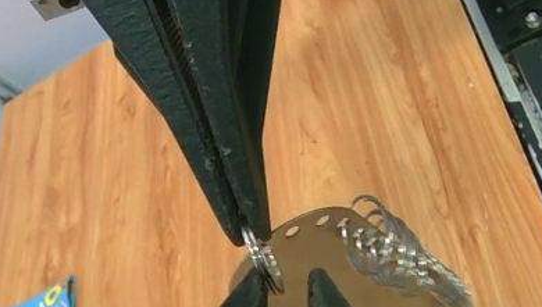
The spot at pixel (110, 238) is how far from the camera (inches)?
27.6 in
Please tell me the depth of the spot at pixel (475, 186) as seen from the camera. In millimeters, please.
484 mm
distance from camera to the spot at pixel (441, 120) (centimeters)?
53.3 cm
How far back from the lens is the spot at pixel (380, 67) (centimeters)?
60.3 cm
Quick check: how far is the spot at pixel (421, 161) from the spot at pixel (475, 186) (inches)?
2.2 in
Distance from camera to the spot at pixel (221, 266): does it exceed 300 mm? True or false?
true
